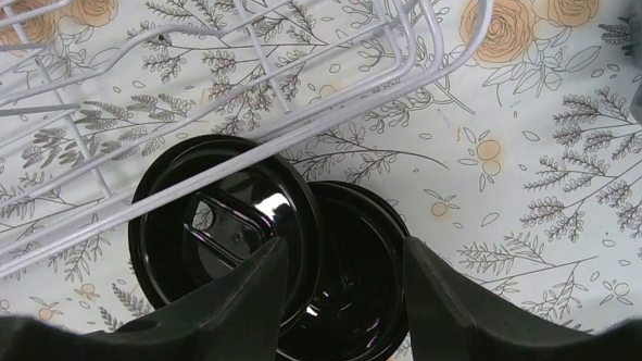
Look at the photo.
To hold on to the dish rack at [37, 108] for as long as possible while panning, which way should the camera go, right or left?
left
Swinging the camera left or right: which one points it more away from the dish rack at [37, 108]?
right
